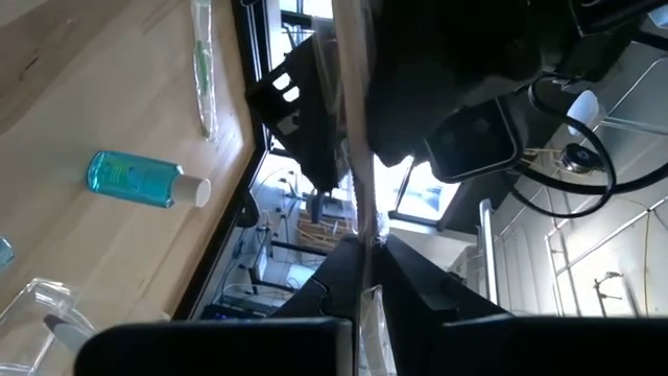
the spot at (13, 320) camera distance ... 21.8 centimeters
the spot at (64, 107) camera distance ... 22.2 centimeters
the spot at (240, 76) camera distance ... 48.1 centimeters
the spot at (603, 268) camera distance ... 293.6 centimeters
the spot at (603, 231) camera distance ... 301.7 centimeters
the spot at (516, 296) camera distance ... 396.9 centimeters
